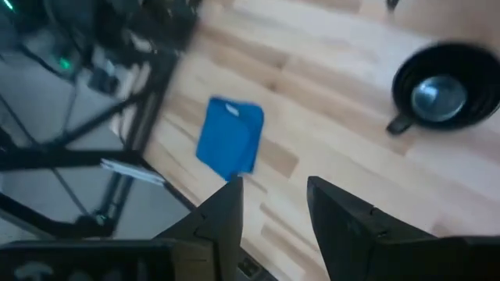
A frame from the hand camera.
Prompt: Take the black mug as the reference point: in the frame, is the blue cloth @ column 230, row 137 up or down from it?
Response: down

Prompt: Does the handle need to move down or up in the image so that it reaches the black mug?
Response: up

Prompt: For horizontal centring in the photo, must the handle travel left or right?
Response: left

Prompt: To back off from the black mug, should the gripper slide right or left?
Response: left

